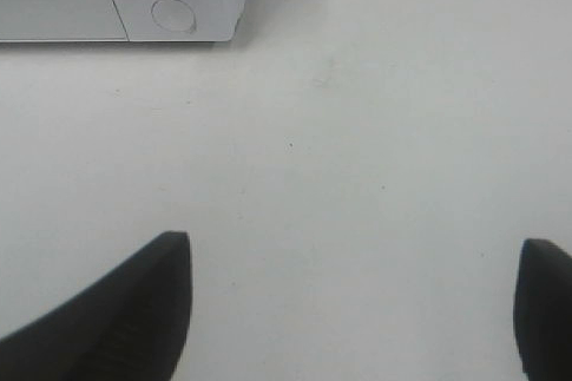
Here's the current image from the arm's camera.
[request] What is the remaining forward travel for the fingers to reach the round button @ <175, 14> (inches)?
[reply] 15.5 in
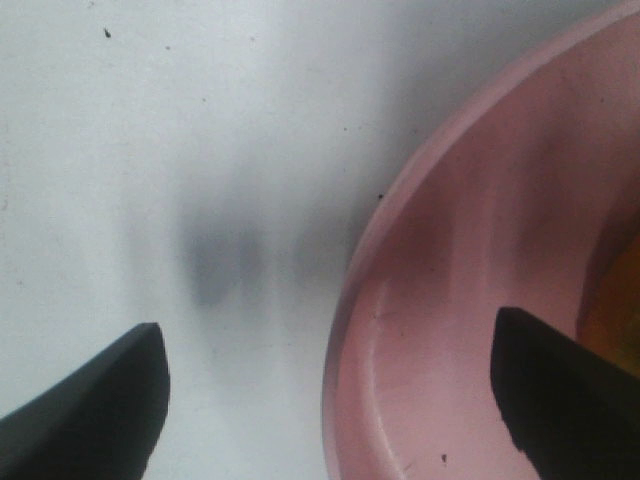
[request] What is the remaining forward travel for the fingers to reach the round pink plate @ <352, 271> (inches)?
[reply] 0.6 in
